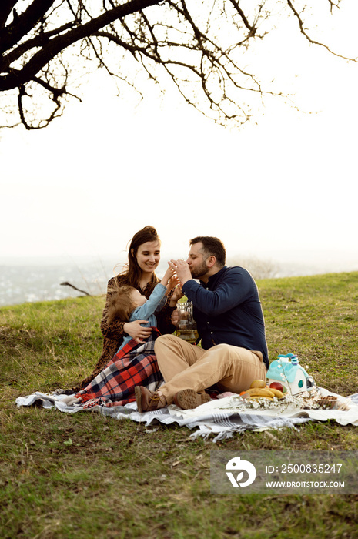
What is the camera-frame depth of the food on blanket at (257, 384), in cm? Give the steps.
Edge pixels: (250, 385), (266, 384)
Real size across the view ≈ 12.9 cm
Size in the image = √((266 − 250)² + (385 − 384)²) = 16 px
Focal length ≈ 500 px
Distance = focal length × real size ÷ size in the image = 500 × 12.9 ÷ 16 = 403.1 cm
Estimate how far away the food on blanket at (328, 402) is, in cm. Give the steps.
Edge pixels: (317, 402), (336, 402)
Real size across the view ≈ 14.8 cm
Size in the image = 336 − 317 = 19 px
Distance = focal length × real size ÷ size in the image = 500 × 14.8 ÷ 19 = 389.5 cm
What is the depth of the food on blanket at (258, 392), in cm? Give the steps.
Edge pixels: (246, 392), (273, 393)
Real size across the view ≈ 21.4 cm
Size in the image = √((273 − 246)² + (393 − 392)²) = 27 px
Distance = focal length × real size ÷ size in the image = 500 × 21.4 ÷ 27 = 396.3 cm
